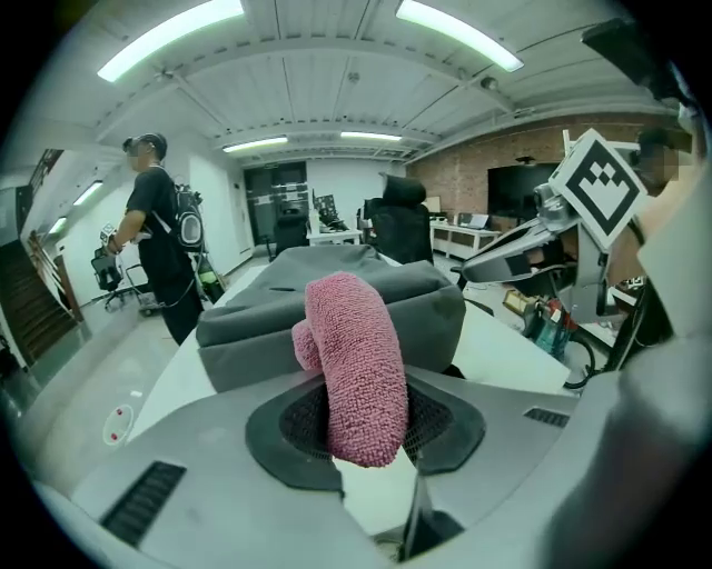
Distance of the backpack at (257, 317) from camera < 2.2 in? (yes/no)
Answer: No
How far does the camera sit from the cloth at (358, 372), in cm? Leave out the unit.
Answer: 7.7
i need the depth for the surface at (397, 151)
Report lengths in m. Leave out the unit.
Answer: 3.965
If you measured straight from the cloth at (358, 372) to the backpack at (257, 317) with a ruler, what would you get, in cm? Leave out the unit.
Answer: 10.3
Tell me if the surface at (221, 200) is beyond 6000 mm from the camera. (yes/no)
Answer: No
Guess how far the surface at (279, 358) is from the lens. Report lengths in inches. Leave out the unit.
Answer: 4.6
